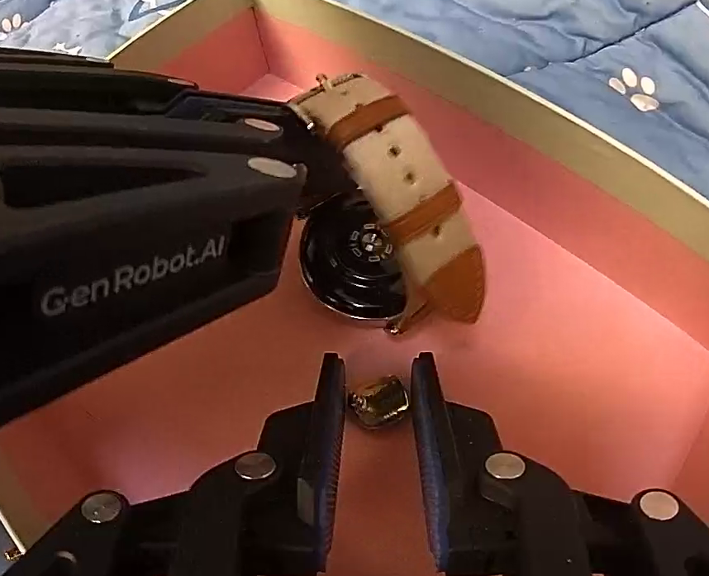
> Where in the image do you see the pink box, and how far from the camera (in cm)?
<583, 233>, 13.0 cm
